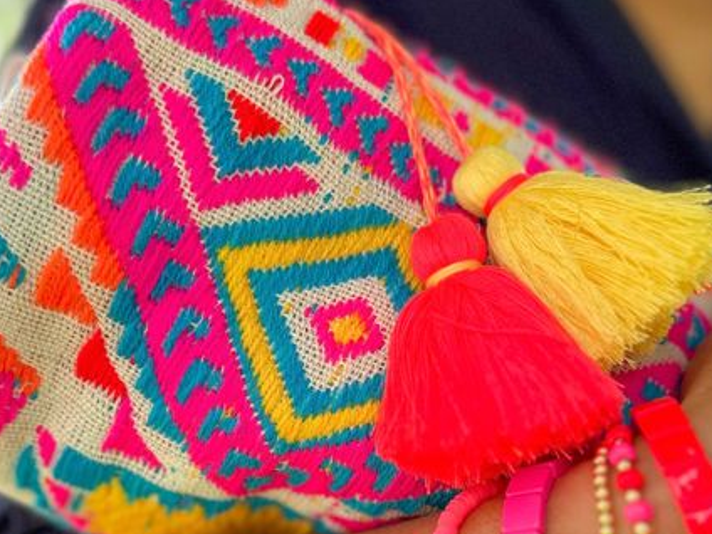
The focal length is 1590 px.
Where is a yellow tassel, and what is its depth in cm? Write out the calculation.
Pixel: (598, 247)
Edges: (454, 183), (696, 291)
Apparent size = √((696 - 454)² + (291 - 183)²) = 265 px
Physical size ≈ 5.4 cm
Distance = focal length · physical size / apparent size = 1590 · 5.4 / 265 = 32.4 cm
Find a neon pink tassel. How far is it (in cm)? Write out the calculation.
Pixel: (482, 368)
Edges: (418, 230), (526, 462)
Apparent size = √((526 - 418)² + (462 - 230)²) = 256 px
Physical size ≈ 5.0 cm
Distance = focal length · physical size / apparent size = 1590 · 5.0 / 256 = 31.1 cm
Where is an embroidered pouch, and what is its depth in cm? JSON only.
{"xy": [187, 257], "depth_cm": 33.1}
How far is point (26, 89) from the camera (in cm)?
32.4
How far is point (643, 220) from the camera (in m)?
0.33
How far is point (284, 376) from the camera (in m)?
0.34
